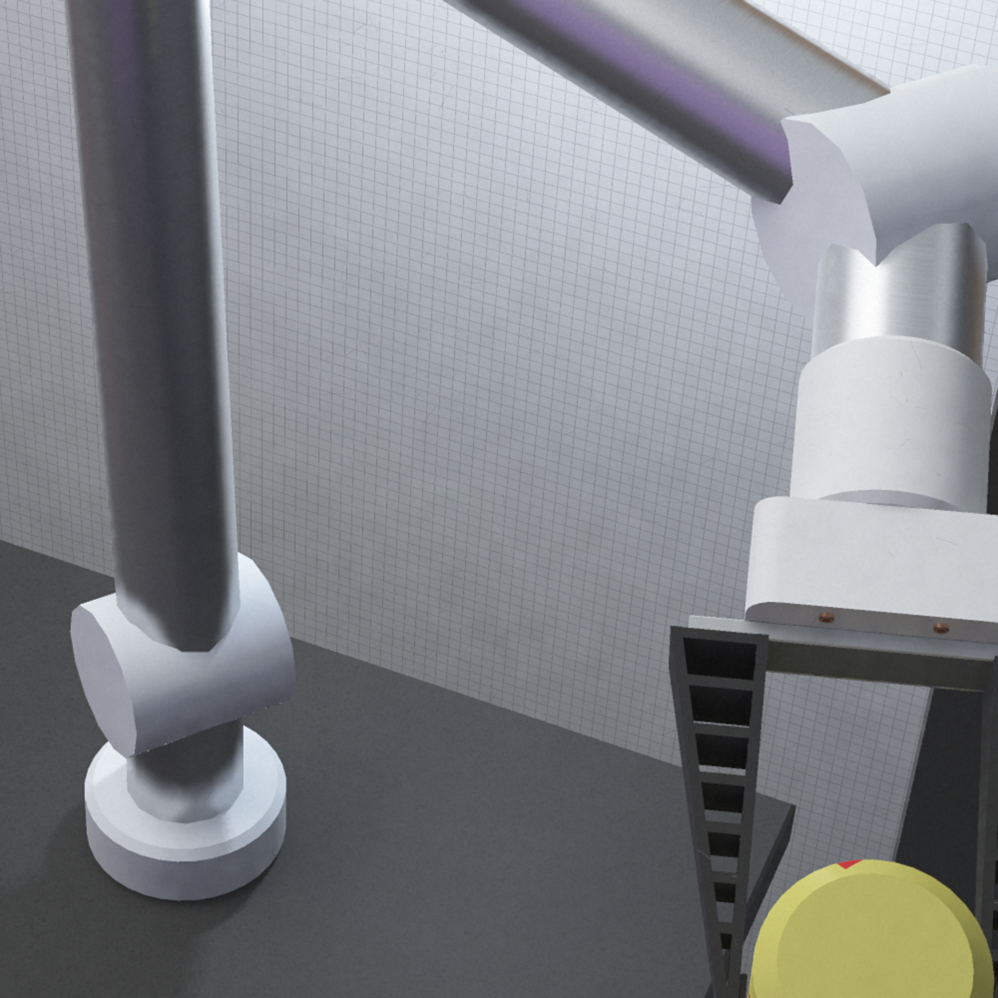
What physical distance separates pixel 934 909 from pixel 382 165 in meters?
0.990

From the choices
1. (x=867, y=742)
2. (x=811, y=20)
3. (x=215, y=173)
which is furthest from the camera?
(x=867, y=742)

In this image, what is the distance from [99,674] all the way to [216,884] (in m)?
0.122

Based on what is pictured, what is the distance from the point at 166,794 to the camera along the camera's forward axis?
4.208 ft

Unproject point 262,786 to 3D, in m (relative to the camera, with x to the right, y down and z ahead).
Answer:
(-0.110, 0.134, 1.314)

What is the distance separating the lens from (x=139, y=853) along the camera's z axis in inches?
50.55

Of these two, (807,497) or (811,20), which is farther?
(811,20)

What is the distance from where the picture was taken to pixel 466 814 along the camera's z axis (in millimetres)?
1355

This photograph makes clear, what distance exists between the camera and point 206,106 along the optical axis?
3.544 feet

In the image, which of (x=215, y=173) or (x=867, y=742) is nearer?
(x=215, y=173)

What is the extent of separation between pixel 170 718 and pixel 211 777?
0.061 metres

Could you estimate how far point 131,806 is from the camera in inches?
51.17

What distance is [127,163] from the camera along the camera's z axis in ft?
3.532

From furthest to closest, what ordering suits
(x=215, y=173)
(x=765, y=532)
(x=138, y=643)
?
(x=138, y=643) > (x=215, y=173) > (x=765, y=532)

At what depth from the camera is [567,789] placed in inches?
53.96

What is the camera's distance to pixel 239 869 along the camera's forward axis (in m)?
1.299

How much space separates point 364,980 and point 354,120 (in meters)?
0.580

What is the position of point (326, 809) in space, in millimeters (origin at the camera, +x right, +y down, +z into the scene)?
(-82, 149, 1352)

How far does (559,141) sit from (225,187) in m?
0.234

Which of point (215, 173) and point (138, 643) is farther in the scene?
point (138, 643)

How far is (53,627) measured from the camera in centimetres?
143.4

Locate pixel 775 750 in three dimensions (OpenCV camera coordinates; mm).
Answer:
(180, 164, 1839)

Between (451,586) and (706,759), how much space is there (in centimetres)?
101.2
